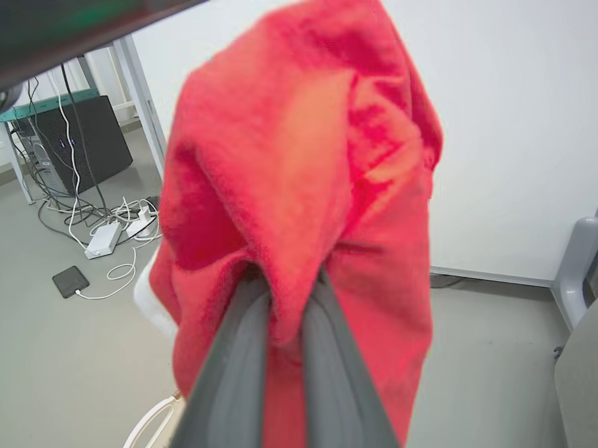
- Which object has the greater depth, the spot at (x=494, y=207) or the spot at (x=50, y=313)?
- The spot at (x=50, y=313)
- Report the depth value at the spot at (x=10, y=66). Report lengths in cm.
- 7.2 centimeters
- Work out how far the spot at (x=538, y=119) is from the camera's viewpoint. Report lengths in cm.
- 51.2 centimeters
